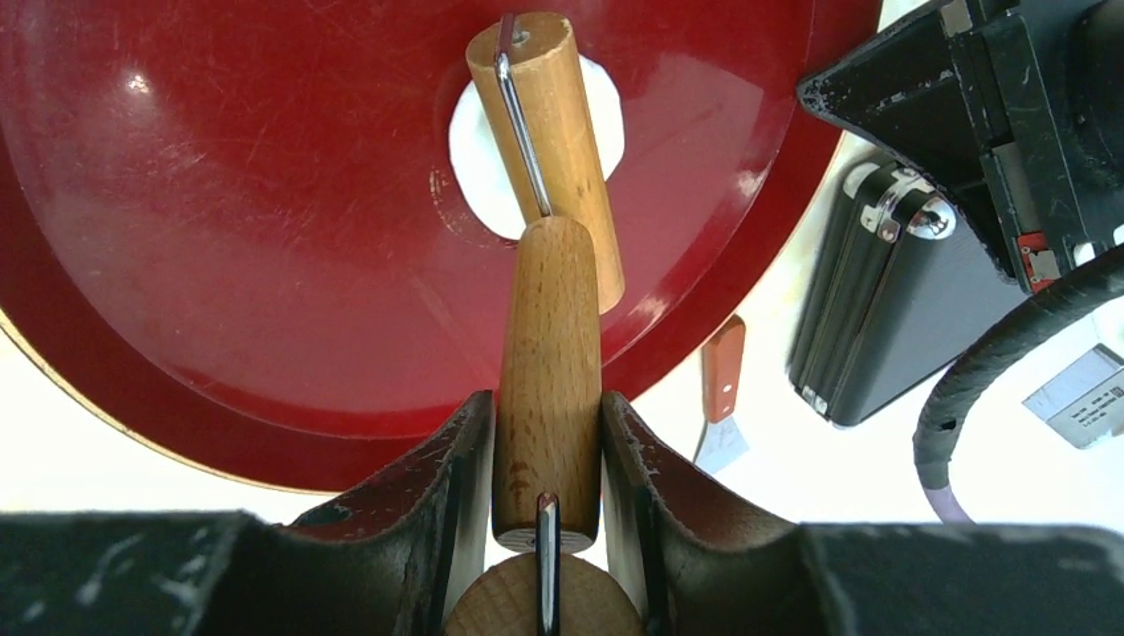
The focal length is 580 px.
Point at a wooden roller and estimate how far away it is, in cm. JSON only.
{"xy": [548, 444], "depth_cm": 12.3}
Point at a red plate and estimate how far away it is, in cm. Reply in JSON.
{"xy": [255, 268], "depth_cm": 18.8}
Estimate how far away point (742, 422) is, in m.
0.483
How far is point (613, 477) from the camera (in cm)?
9.3
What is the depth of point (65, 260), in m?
0.158
